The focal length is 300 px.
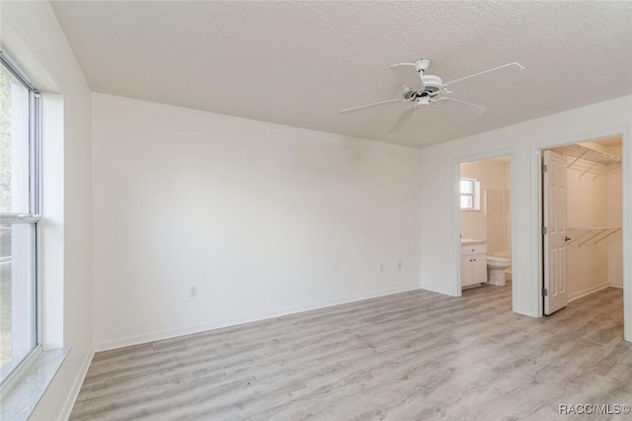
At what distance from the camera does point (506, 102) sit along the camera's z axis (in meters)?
3.12

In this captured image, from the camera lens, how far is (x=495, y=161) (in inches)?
252

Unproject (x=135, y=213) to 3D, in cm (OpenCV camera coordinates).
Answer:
(-180, 3, 302)

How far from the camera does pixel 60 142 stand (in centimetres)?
187

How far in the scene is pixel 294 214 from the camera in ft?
13.1

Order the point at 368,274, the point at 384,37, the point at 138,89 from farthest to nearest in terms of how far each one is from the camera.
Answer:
the point at 368,274, the point at 138,89, the point at 384,37

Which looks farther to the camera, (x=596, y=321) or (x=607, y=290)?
(x=607, y=290)

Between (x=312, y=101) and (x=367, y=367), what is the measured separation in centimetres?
253

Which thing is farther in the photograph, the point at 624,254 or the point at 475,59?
the point at 624,254

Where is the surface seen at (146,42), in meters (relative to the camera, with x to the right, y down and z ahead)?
(-1.15, -1.14, 2.06)

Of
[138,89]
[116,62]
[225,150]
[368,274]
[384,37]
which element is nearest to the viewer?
[384,37]

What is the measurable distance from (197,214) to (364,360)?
2.24 meters

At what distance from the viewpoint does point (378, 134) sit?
172 inches

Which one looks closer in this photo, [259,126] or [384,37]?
[384,37]

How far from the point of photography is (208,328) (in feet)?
11.0

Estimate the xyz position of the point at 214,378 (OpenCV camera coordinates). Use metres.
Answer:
(-0.79, 1.31, 2.36)

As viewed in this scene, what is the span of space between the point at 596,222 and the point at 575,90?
11.7ft

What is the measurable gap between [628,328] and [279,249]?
3.71 meters

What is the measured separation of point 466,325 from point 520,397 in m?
1.38

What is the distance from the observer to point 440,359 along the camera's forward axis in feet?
8.68

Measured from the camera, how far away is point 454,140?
4648mm

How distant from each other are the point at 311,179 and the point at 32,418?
331 centimetres

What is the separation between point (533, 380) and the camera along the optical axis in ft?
7.51
